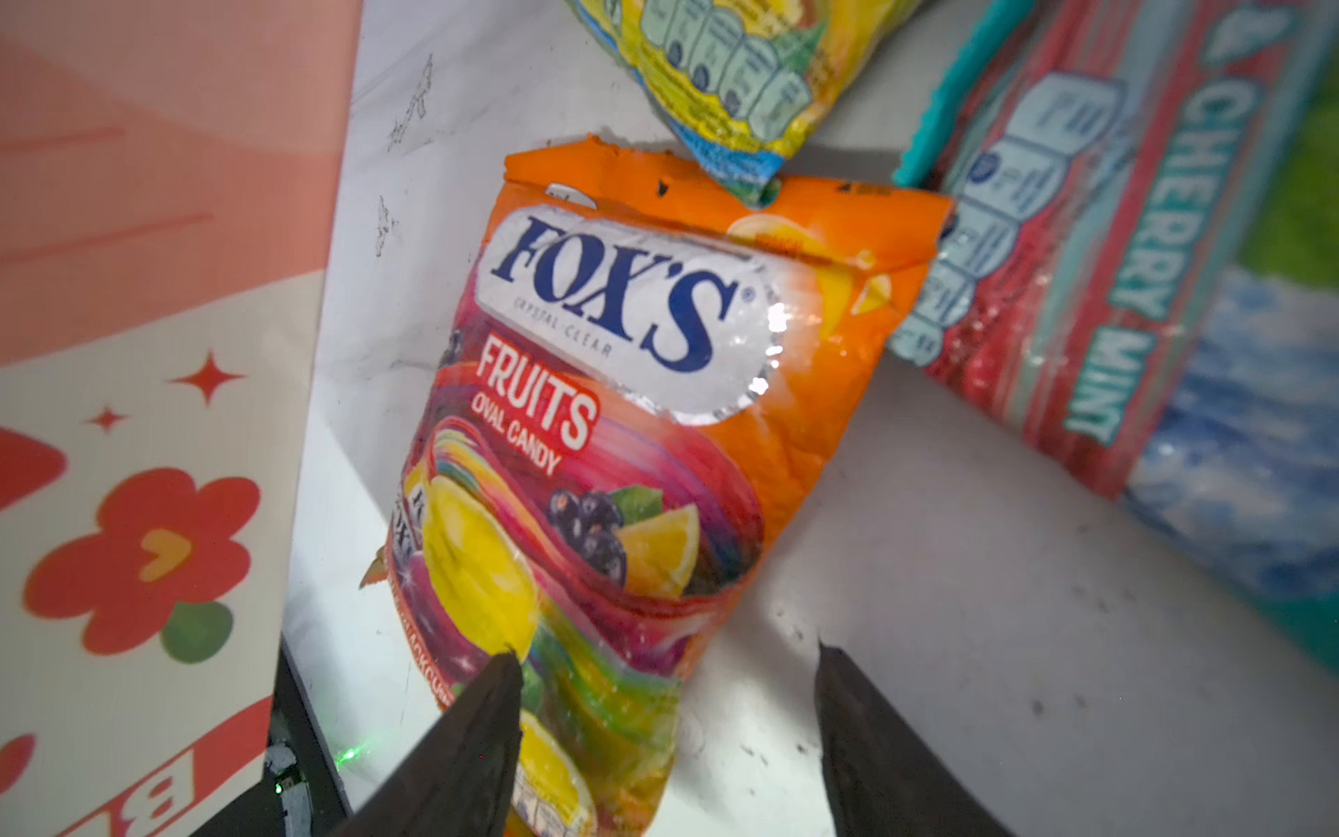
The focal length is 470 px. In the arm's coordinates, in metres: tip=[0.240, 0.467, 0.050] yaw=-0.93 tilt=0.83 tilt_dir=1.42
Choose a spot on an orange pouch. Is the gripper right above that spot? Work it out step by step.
Orange pouch: pixel (667, 347)
Spot straight below the gripper: (656, 673)
Gap right in the image ~ 0.006 m
Gap up in the image ~ 0.060 m
Image right, in the arm's axes = (cos(yaw), sin(yaw)) = (cos(-0.93), sin(-0.93)) = (0.598, -0.802)
Image up, in the arm's axes = (-sin(yaw), cos(yaw)) = (0.802, 0.598)
Move = gap right * image right + gap up * image up = 0.006 * (0.598, -0.802) + 0.060 * (0.802, 0.598) = (0.052, 0.031) m
Target = tip + move = (0.240, 0.467) + (0.052, 0.031) = (0.292, 0.498) m
Length of the move = sqrt(0.052**2 + 0.031**2) = 0.061 m
Lined up (within 0.02 m)? 0.061 >= 0.02, so no
